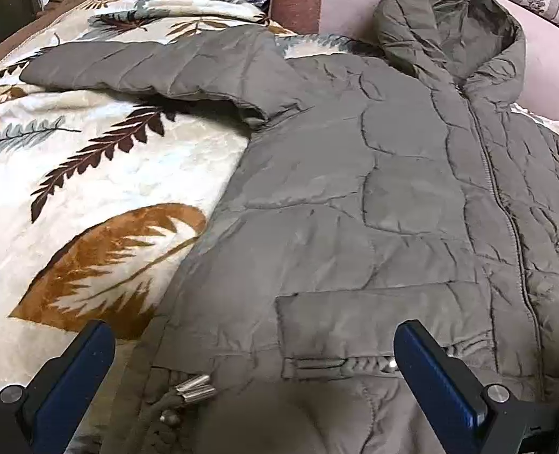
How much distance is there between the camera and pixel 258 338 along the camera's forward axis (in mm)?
172

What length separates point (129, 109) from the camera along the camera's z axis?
0.311 metres

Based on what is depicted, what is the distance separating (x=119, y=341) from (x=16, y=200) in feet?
0.562

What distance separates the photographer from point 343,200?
23.6 cm

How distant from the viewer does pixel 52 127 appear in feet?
0.961

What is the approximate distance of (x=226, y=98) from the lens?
0.873 feet

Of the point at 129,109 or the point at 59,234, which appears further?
the point at 129,109

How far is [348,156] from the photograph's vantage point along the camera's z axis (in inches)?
10.53

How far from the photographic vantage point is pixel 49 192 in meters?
0.236

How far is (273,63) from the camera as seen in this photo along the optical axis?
0.955ft

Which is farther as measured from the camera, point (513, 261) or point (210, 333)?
point (513, 261)

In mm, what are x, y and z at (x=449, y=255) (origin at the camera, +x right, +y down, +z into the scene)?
(122, 20, 216)

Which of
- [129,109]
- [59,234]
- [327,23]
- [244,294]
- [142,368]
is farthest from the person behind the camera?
[327,23]

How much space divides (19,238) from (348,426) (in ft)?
0.869

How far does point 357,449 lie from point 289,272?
0.358 ft

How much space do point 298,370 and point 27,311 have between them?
179mm

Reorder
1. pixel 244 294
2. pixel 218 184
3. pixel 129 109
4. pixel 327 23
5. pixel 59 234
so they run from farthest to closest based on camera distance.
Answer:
1. pixel 327 23
2. pixel 129 109
3. pixel 218 184
4. pixel 59 234
5. pixel 244 294

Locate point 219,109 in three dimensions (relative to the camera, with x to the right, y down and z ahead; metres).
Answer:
(-0.061, -0.122, 0.324)

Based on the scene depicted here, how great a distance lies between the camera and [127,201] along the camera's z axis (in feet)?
0.807

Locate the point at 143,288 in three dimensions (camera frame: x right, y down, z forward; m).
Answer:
(-0.089, 0.041, 0.203)

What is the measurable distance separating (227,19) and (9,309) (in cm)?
55.5

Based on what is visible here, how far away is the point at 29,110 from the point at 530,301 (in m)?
0.555

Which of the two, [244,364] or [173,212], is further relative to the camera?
[173,212]
